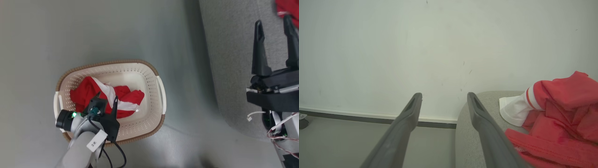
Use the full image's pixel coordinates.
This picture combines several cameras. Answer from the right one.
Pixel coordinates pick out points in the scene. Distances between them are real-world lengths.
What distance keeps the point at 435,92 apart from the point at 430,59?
0.153 m

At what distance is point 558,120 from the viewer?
164 mm

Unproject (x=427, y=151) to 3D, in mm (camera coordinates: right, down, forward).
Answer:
(-106, 279, 520)

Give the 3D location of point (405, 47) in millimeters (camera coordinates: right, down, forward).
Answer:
(-181, -176, 446)

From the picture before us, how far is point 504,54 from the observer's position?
0.449 metres

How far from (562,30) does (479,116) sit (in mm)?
562

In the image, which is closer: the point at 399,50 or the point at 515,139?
the point at 515,139

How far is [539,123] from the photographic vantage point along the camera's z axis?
17.9 centimetres

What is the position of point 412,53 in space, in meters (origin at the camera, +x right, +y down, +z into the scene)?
(-0.154, -0.157, 0.455)

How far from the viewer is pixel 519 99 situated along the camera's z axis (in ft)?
0.696

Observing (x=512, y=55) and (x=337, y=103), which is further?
(x=337, y=103)

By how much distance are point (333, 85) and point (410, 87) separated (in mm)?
400

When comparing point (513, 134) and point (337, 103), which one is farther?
point (337, 103)

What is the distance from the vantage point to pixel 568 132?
0.510 ft

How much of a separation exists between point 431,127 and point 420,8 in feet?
1.808

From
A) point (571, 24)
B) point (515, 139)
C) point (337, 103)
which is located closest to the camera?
point (515, 139)

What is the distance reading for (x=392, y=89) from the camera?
0.534 m

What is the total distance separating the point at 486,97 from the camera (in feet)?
1.117

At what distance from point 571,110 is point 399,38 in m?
0.517

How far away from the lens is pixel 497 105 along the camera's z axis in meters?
0.297

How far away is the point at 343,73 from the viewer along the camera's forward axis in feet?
1.650

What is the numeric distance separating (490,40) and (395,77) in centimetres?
42.9

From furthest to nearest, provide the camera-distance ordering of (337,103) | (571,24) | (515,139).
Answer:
(337,103)
(571,24)
(515,139)
